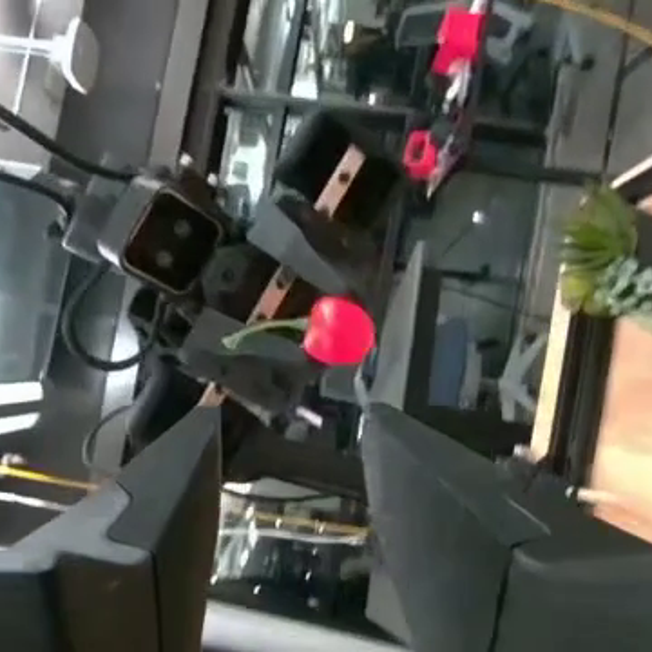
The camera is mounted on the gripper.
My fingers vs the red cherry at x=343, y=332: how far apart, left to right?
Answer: I need to move sideways to line up with the red cherry at x=343, y=332, and the move is 0.025 metres right.
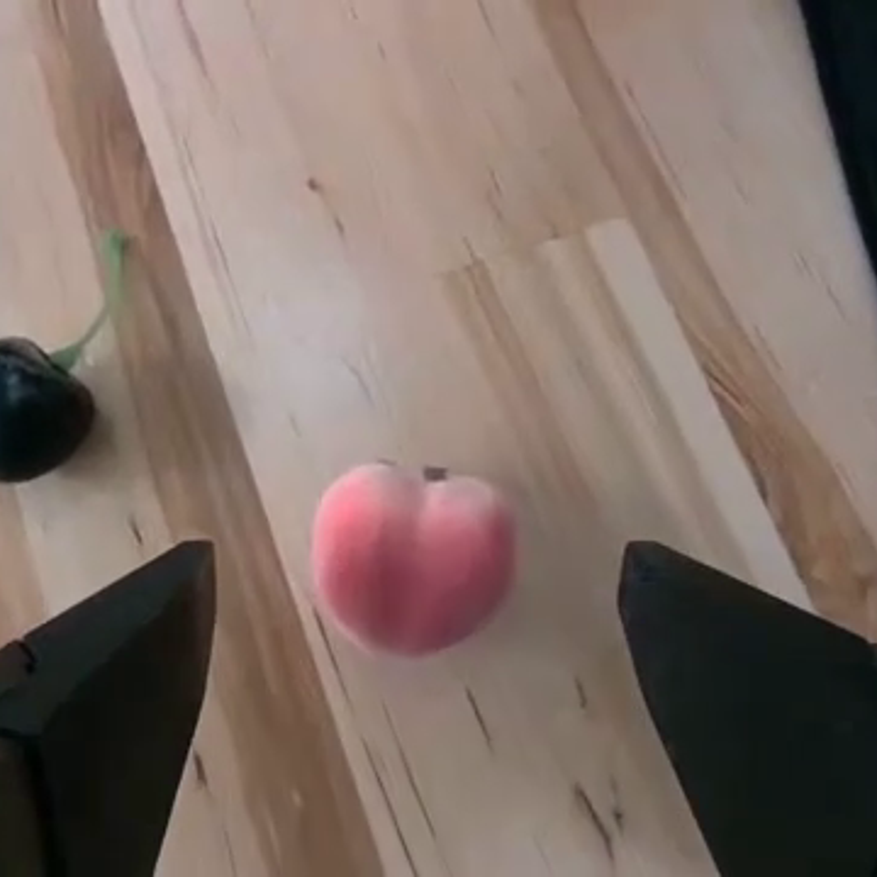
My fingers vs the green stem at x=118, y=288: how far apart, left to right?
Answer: I need to move sideways to line up with the green stem at x=118, y=288, and the move is 0.059 metres left.
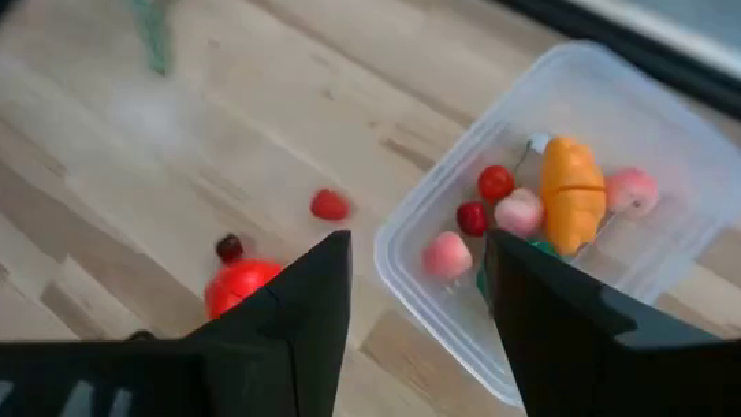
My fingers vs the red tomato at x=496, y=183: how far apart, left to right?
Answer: I need to move sideways to line up with the red tomato at x=496, y=183, and the move is 0.066 metres right.
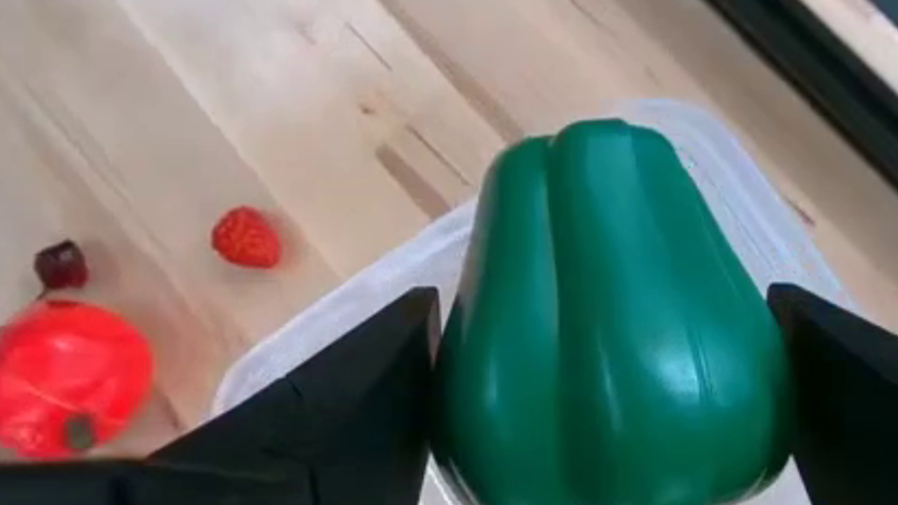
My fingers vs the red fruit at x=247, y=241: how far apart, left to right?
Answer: I need to move sideways to line up with the red fruit at x=247, y=241, and the move is 0.130 metres left.
